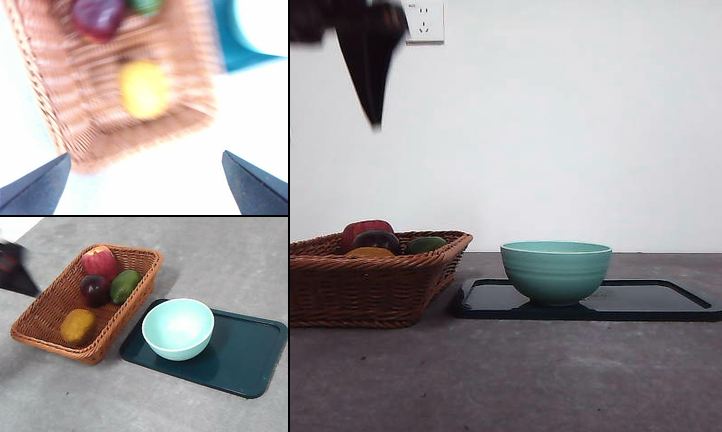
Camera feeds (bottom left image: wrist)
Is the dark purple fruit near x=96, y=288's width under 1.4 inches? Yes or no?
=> No.
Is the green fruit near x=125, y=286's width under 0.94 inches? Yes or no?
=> No.
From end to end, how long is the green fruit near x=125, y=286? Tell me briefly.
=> I make the green fruit near x=125, y=286 about 3.0 inches.
